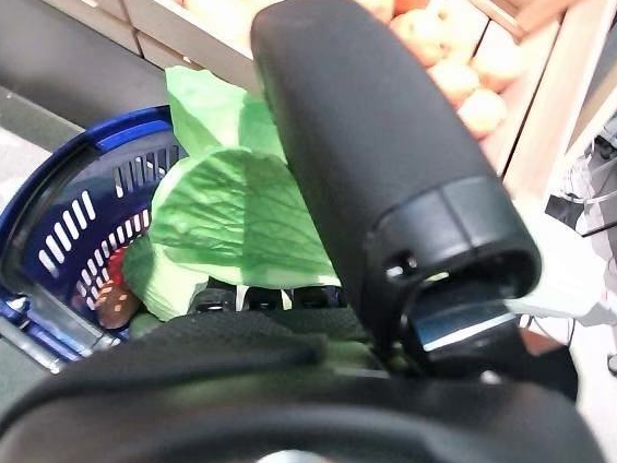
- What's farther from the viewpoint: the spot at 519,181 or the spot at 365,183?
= spot at 519,181
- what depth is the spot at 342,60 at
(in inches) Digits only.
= 2.5
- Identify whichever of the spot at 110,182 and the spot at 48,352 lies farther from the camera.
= spot at 110,182
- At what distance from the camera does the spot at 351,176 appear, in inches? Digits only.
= 2.2
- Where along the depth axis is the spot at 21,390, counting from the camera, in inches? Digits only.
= 18.5
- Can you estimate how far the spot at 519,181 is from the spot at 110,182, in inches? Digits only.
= 17.9
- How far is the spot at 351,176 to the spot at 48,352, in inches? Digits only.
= 11.6
